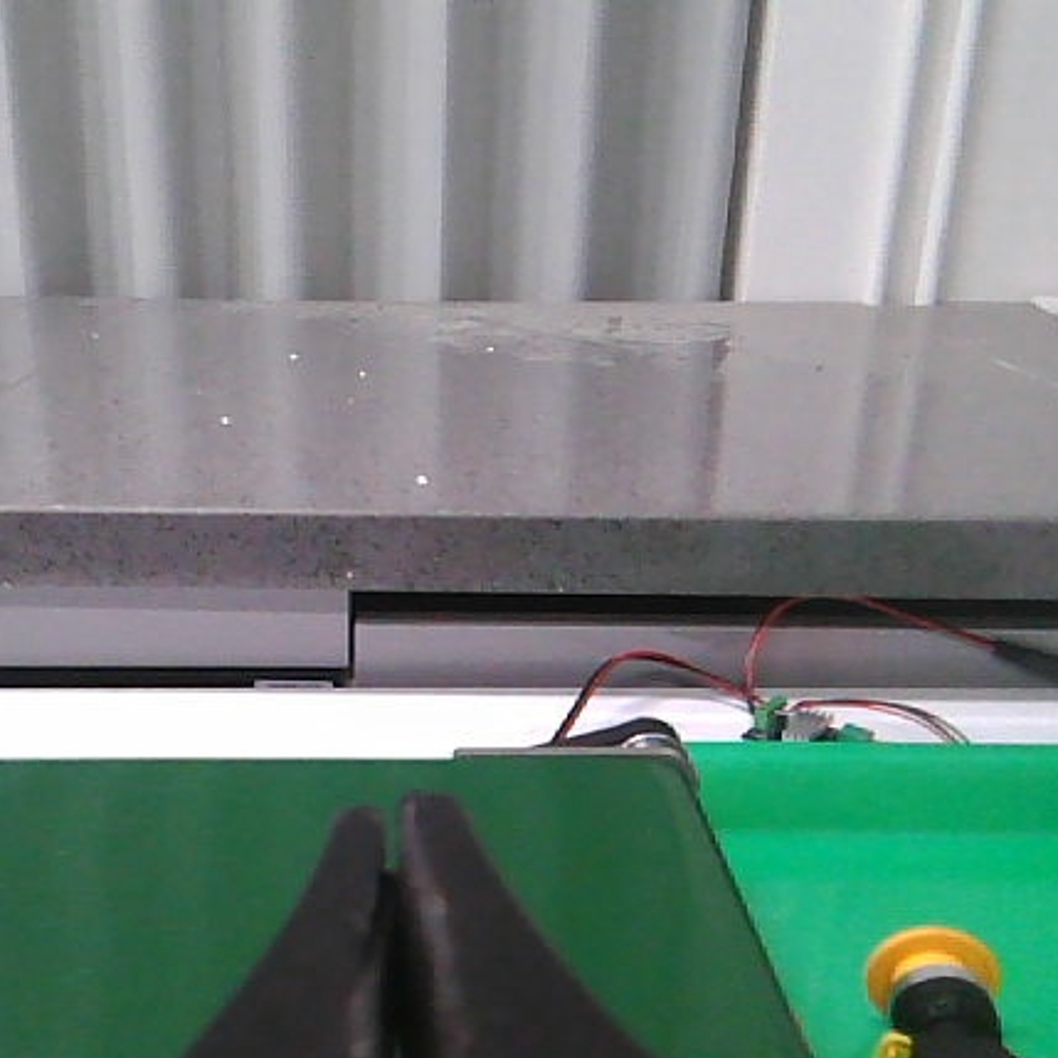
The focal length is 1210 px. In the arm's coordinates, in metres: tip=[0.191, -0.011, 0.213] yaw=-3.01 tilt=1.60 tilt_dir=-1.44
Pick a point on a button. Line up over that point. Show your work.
Button: pixel (950, 1039)
Going straight down, the gripper lands: below the image
Gap right in the image ≈ 0.150 m
Gap up in the image ≈ 0.181 m
Image right, in the arm's axes = (cos(yaw), sin(yaw)) = (cos(-3.01), sin(-3.01)) = (-0.991, -0.131)
Image up, in the arm's axes = (-sin(yaw), cos(yaw)) = (0.131, -0.991)
Move = gap right * image right + gap up * image up = 0.150 * (-0.991, -0.131) + 0.181 * (0.131, -0.991) = (-0.125, -0.199) m
New position = tip + move = (0.191, -0.011) + (-0.125, -0.199) = (0.066, -0.210) m
Distance to move = sqrt((-0.125)^2 + (-0.199)^2) = 0.235 m
Already lined up (within 0.02 m)? 0.235 >= 0.02, so no
